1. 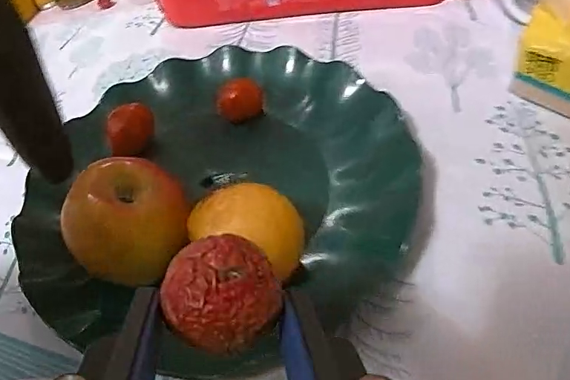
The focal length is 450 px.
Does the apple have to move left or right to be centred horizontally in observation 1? Right.
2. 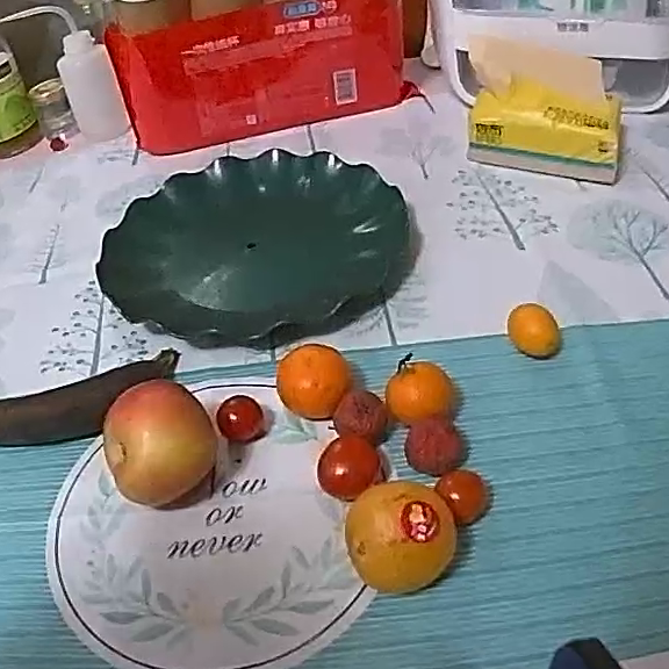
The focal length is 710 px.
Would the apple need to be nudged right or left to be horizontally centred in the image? Right.
